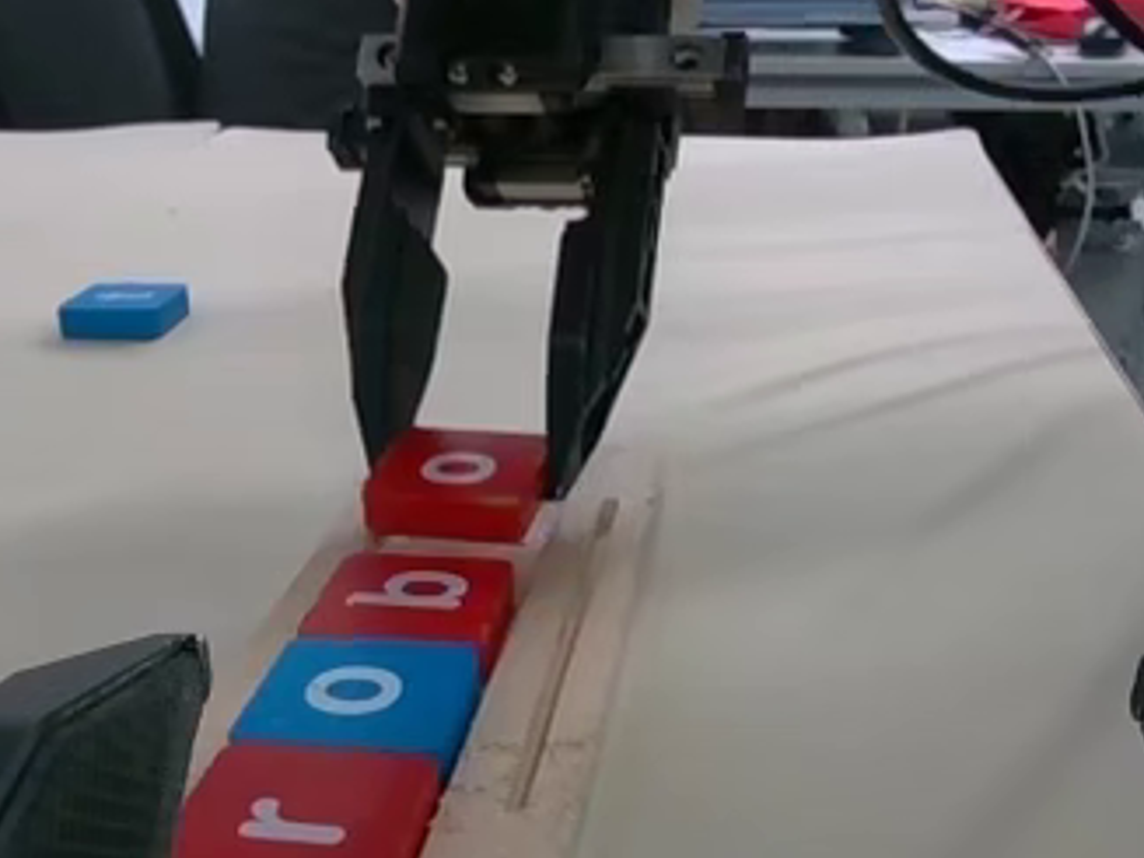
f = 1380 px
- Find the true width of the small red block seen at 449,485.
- Roughly 0.031 m
